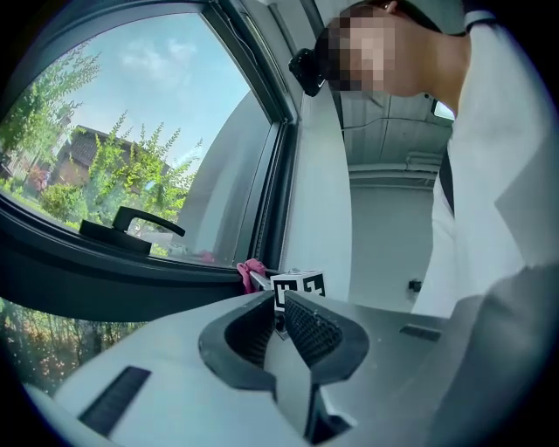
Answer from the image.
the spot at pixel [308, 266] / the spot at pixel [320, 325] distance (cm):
33.6
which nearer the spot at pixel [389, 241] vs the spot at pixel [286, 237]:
spot at pixel [286, 237]
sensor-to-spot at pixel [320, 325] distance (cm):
6.4
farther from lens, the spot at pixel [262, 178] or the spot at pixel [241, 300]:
spot at pixel [262, 178]
